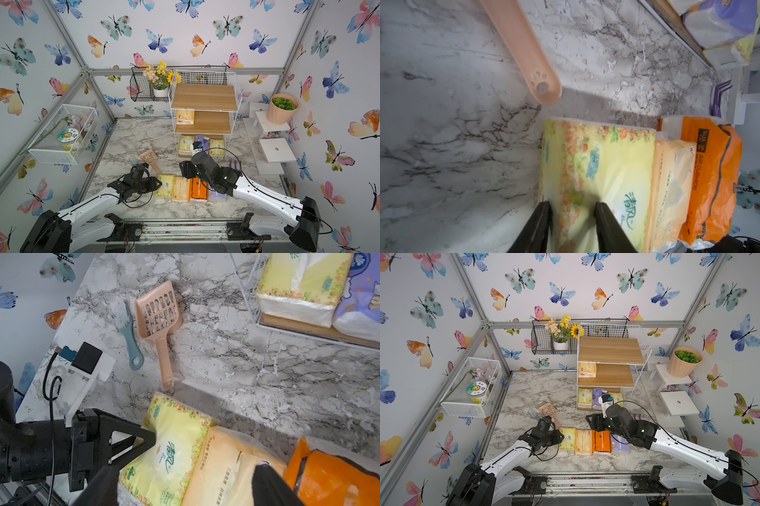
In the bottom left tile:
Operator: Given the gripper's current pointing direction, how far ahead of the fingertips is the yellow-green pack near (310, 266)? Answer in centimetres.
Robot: 23.0
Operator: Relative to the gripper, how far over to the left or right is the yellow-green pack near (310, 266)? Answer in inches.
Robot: right by 6.0
